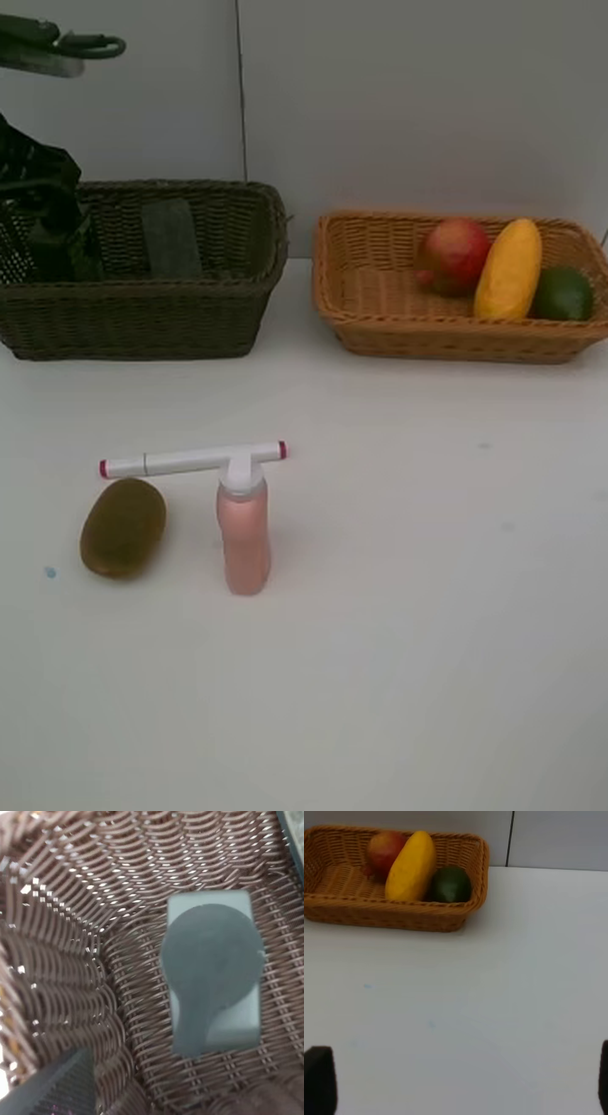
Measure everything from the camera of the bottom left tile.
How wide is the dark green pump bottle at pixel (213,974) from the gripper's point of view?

32 mm

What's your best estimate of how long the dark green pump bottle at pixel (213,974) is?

64 mm

